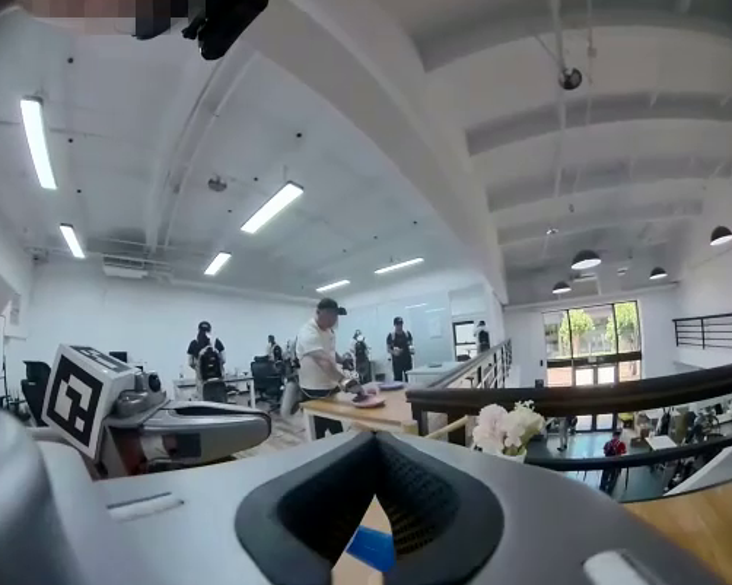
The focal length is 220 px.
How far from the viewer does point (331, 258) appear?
6364 mm

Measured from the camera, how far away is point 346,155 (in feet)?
9.403

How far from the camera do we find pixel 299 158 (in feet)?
9.208

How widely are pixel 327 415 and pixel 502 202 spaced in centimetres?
445.1

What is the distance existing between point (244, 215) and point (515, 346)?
24.938 ft

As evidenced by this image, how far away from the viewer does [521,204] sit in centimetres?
346.4

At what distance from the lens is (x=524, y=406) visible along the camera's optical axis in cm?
35.1

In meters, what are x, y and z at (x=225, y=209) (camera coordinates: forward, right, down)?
(3.570, -2.524, -1.547)

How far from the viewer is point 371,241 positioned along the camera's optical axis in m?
5.469

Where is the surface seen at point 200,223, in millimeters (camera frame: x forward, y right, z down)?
(3770, -3242, -1421)

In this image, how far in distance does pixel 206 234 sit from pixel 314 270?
3487 millimetres

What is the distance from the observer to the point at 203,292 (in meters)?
4.826

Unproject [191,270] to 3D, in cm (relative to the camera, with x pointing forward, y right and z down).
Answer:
(456.7, -415.8, -62.2)

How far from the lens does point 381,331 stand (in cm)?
578.9

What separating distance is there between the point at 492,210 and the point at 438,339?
3.120m

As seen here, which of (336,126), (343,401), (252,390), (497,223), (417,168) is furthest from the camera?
(497,223)

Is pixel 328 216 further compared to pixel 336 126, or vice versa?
pixel 328 216

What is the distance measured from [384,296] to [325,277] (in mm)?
2131

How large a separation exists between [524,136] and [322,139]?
8.594 feet

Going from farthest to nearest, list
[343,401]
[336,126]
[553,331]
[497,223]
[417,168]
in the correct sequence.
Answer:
1. [553,331]
2. [497,223]
3. [336,126]
4. [343,401]
5. [417,168]

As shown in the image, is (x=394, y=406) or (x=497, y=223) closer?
(x=394, y=406)

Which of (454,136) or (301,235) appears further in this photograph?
(301,235)

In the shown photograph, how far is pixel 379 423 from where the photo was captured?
1129mm
